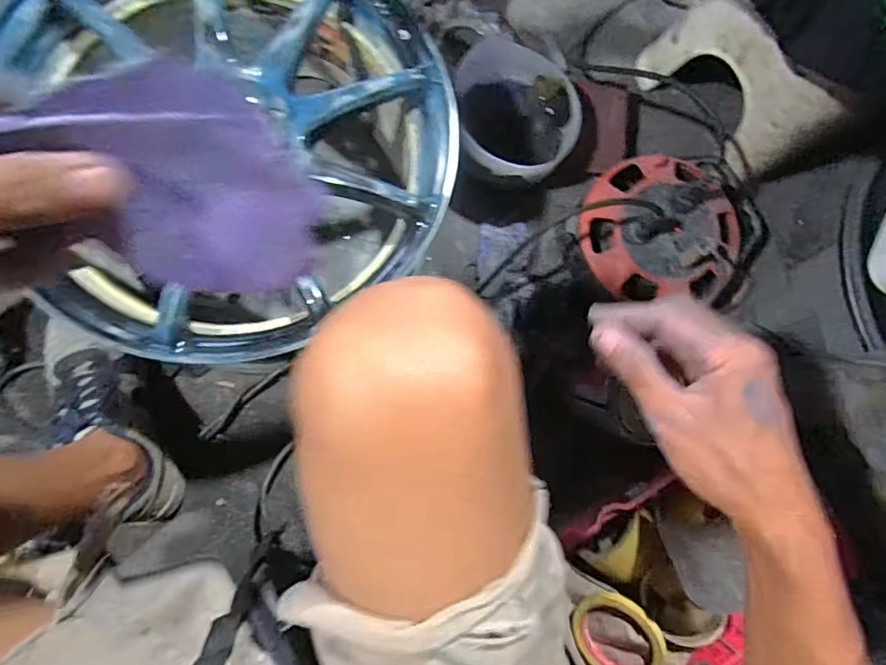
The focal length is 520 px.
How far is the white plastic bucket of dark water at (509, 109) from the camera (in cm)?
67.0
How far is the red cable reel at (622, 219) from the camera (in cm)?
64.9
